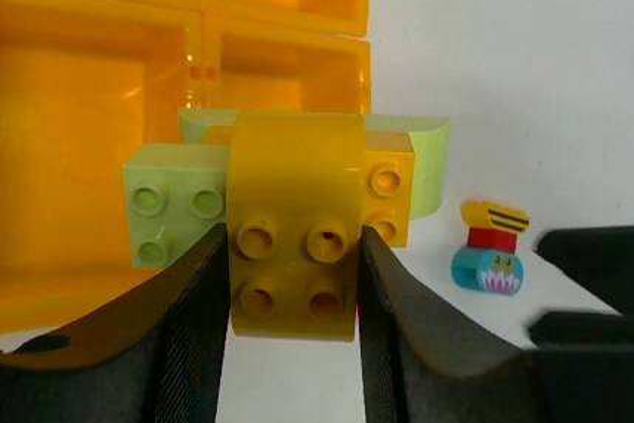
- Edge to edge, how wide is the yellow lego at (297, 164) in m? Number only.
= 0.031
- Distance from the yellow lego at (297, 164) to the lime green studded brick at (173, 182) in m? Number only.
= 0.035
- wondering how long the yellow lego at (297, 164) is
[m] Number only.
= 0.056
